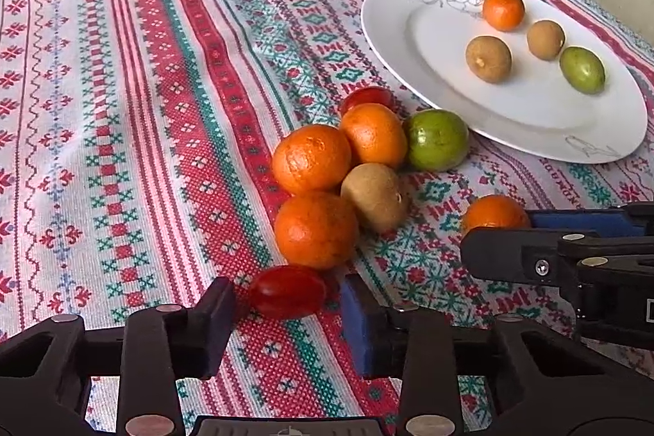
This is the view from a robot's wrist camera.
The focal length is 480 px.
(1) How wide is the small red tomato seen at column 285, row 292, for grasping purposes?
Solution: Around 1.9cm.
(2) What size is the small red tomato seen at column 285, row 292 along its longest edge?
Solution: Around 2.7cm.
(3) What distance separates the striped patterned cloth from the camera?
Solution: Around 22.0cm.
(4) checking depth order, the white plate or the kiwi seen at column 488, row 54 nearer the camera?
Solution: The kiwi.
